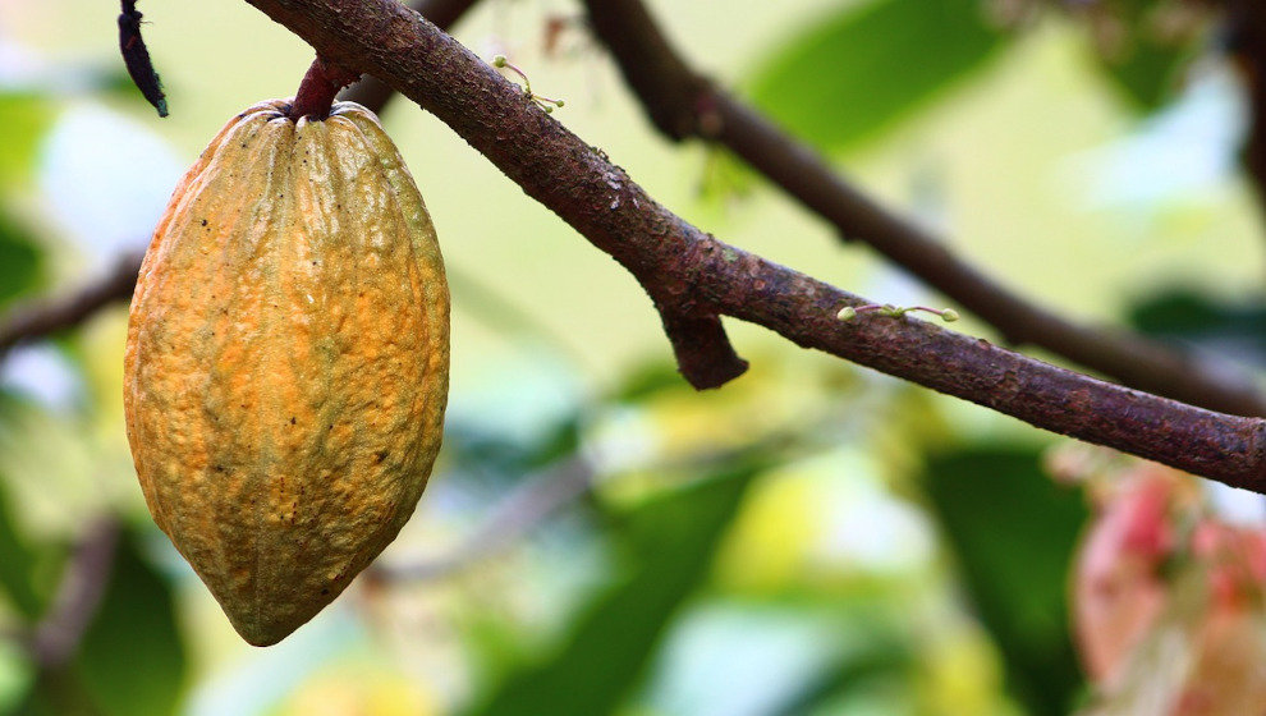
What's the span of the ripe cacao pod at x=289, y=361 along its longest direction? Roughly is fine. 0.17 m
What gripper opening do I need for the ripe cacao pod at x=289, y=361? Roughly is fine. 0.10 m
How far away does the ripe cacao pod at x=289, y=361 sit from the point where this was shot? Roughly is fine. 0.61 m
